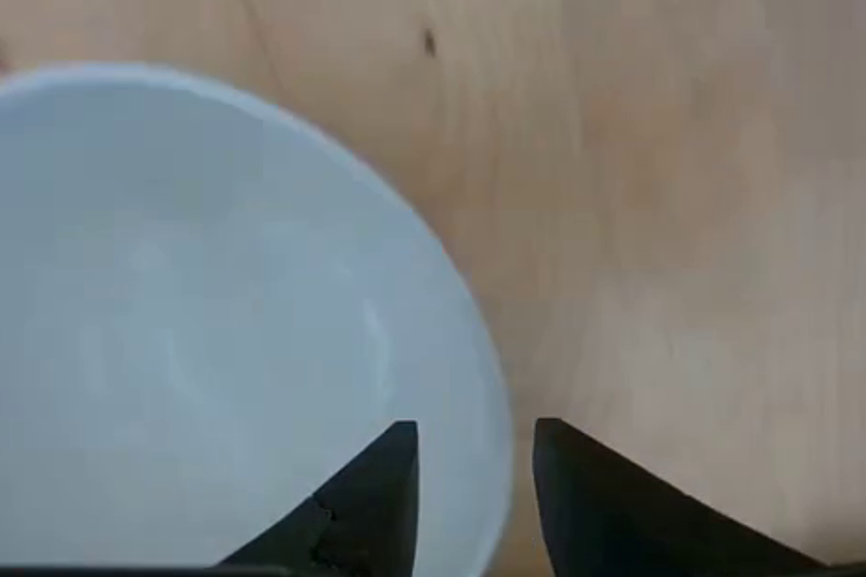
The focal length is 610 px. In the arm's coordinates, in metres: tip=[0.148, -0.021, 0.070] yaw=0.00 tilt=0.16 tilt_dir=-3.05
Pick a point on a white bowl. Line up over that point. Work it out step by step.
White bowl: at (157, 307)
Going straight down, the gripper lands at: (494, 304)
Error right in the picture ≈ -0.102 m
Error up in the picture ≈ -0.002 m
Picture right, in the arm's axes = (cos(yaw), sin(yaw)) = (cos(0.00), sin(0.00)) = (1.000, 0.000)
Picture up, in the arm's axes = (-sin(yaw), cos(yaw)) = (0.000, 1.000)
Move = error right × picture right + error up × picture up = -0.102 × (1.000, 0.000) + (-0.002) × (0.000, 1.000) = (-0.102, -0.002) m
Target = tip + move = (0.148, -0.021) + (-0.102, -0.002) = (0.046, -0.023) m
Distance to move = √((-0.102)² + (-0.002)²) = 0.102 m
Already lined up (within 0.02 m)? 0.102 ≥ 0.02, so no
